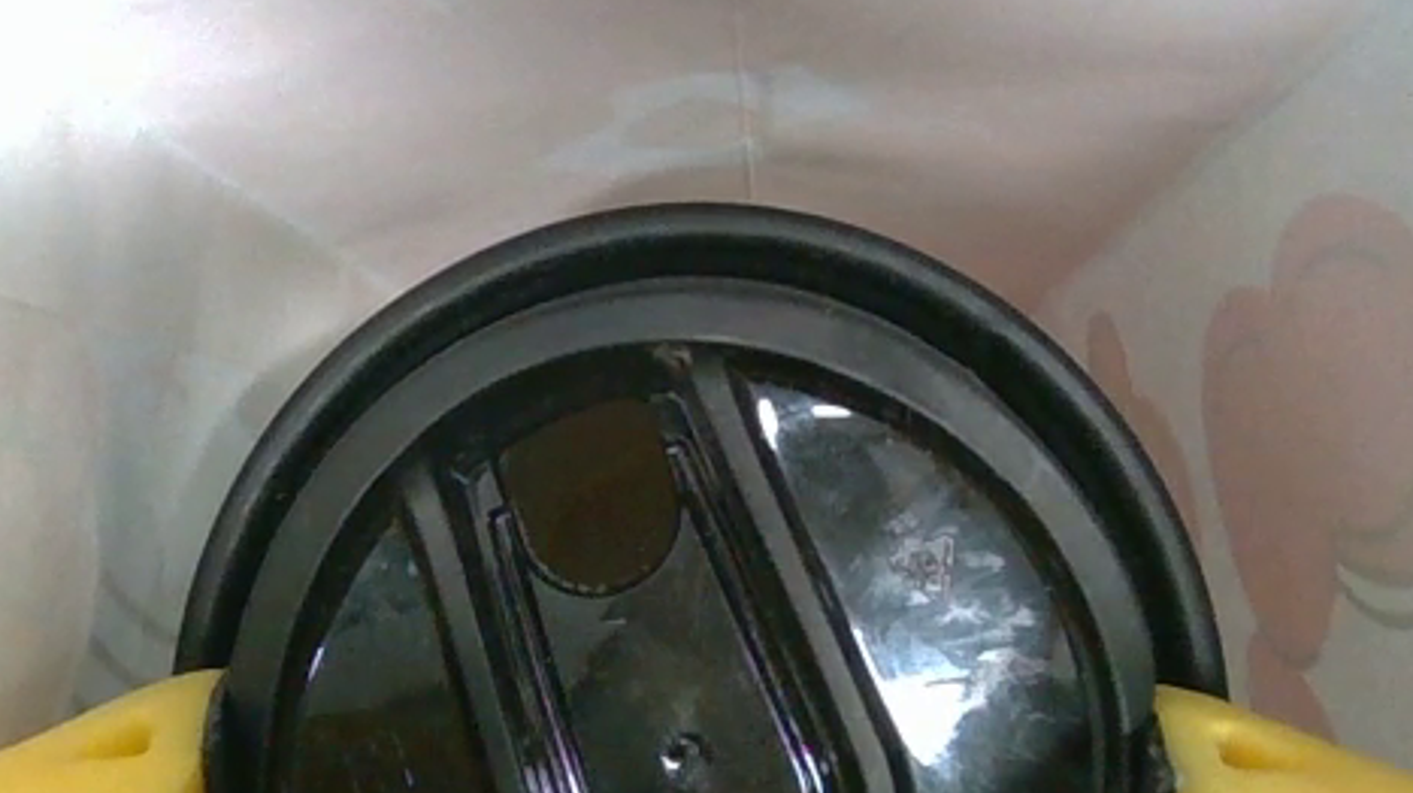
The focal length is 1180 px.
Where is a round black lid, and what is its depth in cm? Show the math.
Pixel: (691, 606)
Edges: (186, 632), (1211, 632)
Size in the image = 1211 - 186 = 1025 px
True size ≈ 7.8 cm
Depth = focal length × true size / size in the image = 1180 × 7.8 / 1025 = 9.0 cm
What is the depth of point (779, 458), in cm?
8.8
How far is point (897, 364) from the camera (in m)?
0.087
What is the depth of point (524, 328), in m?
0.087
